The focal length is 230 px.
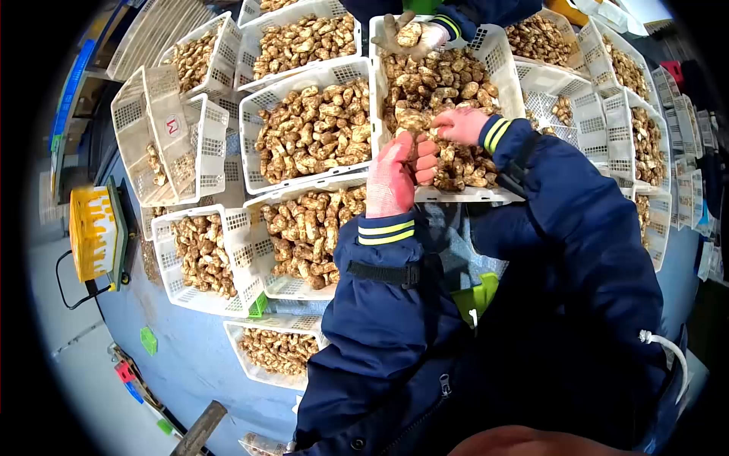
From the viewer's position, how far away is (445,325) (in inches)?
14.73

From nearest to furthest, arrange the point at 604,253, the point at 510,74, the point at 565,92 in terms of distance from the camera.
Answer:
the point at 604,253 < the point at 510,74 < the point at 565,92

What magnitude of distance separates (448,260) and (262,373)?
972 mm

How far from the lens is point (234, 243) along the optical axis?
1.879 feet

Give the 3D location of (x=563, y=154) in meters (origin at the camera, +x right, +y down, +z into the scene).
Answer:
(0.238, -0.096, 0.227)

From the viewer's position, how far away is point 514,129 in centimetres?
28.2

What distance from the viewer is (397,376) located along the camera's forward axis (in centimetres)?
26.6

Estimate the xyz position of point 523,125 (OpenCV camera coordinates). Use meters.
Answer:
(0.207, -0.150, 0.272)

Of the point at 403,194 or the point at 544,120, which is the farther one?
the point at 544,120

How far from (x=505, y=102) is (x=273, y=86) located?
2.245 ft

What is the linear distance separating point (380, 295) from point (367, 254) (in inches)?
2.03

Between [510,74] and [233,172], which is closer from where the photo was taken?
[510,74]

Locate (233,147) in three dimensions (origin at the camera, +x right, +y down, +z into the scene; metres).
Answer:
(-0.629, -0.339, 0.801)

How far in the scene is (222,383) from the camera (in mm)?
1011

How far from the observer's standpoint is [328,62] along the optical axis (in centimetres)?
57.9

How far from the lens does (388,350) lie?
27.1 cm

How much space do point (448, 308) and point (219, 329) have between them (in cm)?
121.0

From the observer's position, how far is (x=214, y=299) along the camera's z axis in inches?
24.13

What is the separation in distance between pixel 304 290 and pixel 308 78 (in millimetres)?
700

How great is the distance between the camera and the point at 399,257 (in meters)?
0.27

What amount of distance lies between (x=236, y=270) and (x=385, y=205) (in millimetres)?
527

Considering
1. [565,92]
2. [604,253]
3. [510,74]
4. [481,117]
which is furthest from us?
[565,92]

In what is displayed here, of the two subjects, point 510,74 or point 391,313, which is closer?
point 391,313
